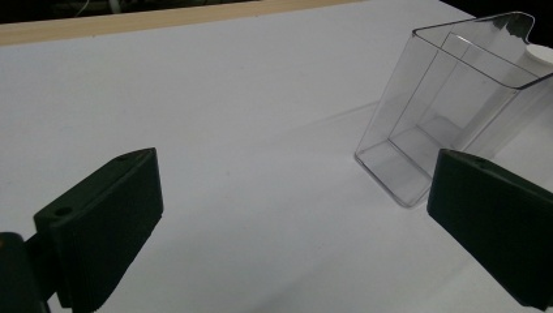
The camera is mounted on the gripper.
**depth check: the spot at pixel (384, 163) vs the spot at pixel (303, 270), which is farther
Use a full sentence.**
Of the pair the spot at pixel (384, 163) and the spot at pixel (303, 270), the one farther out is the spot at pixel (384, 163).

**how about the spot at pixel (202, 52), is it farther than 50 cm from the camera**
No

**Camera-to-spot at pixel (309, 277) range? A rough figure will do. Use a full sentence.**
The camera is separated from the spot at pixel (309, 277) by 16 cm.

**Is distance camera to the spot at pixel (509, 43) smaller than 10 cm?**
No

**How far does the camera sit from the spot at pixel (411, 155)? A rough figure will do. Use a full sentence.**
The scene depth at the spot at pixel (411, 155) is 18 cm.

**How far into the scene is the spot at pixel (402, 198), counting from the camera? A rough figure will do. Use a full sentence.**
Looking through the camera, the spot at pixel (402, 198) is about 20 cm away.

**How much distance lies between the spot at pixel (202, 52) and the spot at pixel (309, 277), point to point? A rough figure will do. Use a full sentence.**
Between the spot at pixel (202, 52) and the spot at pixel (309, 277), the distance is 24 cm.

